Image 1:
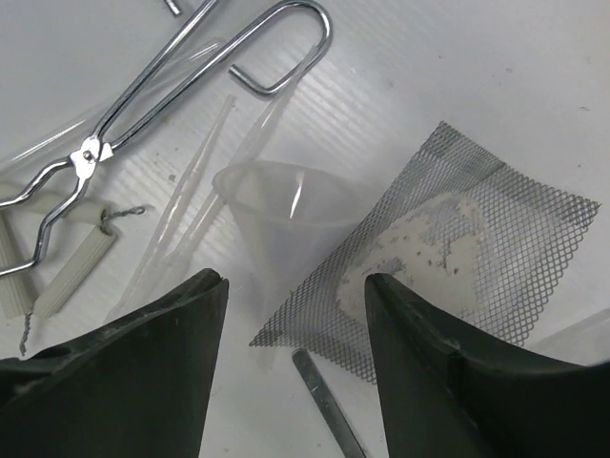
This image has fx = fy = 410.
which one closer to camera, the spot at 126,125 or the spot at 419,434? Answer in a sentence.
Of the spot at 126,125 and the spot at 419,434, the camera is closer to the spot at 419,434.
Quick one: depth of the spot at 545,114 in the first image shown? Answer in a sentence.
The z-distance from the camera to the spot at 545,114 in the first image shown is 19.3 centimeters.
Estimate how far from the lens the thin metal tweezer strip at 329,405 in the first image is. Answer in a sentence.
The camera sees the thin metal tweezer strip at 329,405 in the first image at a depth of 21.7 centimeters.
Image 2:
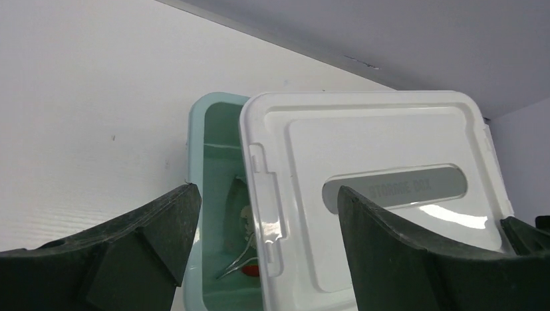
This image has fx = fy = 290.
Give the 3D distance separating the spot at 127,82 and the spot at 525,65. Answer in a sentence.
A string stretched from the spot at 127,82 to the spot at 525,65 would measure 80.5 centimeters.
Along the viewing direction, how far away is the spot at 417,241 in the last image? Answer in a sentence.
The distance from the camera to the spot at 417,241 in the last image is 7.5 centimeters.
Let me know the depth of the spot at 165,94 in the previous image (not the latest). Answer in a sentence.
From the lens, the spot at 165,94 in the previous image (not the latest) is about 18.9 centimeters away.
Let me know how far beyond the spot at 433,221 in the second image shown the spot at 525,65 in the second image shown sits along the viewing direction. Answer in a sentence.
The spot at 525,65 in the second image shown is farther from the camera than the spot at 433,221 in the second image shown by 37.6 centimeters.
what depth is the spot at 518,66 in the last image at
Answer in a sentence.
The camera sees the spot at 518,66 in the last image at a depth of 64.0 centimeters.
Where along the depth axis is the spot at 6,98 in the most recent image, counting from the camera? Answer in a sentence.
As far as I can tell, the spot at 6,98 in the most recent image is 32.9 centimeters from the camera.
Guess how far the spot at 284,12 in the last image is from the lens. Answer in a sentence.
The camera's distance to the spot at 284,12 in the last image comes out to 52.8 centimeters.
